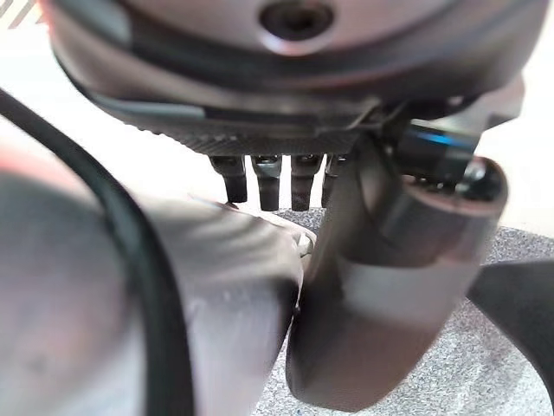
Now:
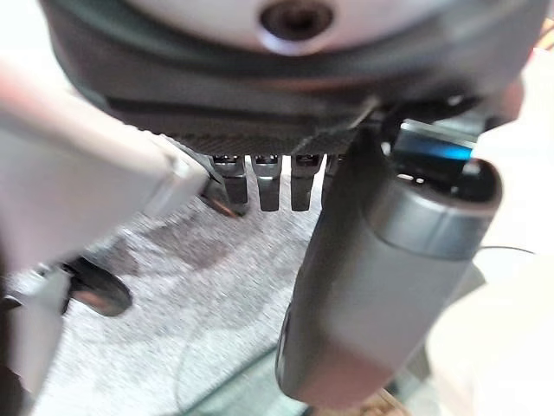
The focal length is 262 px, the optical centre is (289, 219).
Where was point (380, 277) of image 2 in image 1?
moved
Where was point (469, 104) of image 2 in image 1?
on the gripper
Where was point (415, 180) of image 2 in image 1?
on the gripper
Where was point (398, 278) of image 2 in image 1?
moved
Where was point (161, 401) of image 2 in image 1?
out of view
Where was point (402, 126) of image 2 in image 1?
moved
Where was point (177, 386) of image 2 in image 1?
out of view
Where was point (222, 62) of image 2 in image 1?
on the gripper
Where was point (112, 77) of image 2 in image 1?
on the gripper
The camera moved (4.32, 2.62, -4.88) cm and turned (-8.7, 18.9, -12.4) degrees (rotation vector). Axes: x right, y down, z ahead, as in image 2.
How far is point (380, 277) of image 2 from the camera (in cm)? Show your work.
Same point in image 1: it moved, so can't triangulate
Depth by eye ≈ 6.2 cm
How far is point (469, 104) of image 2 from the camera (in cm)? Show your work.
Same point in image 1: it moves with the camera, so can't triangulate
Depth by eye ≈ 5.3 cm
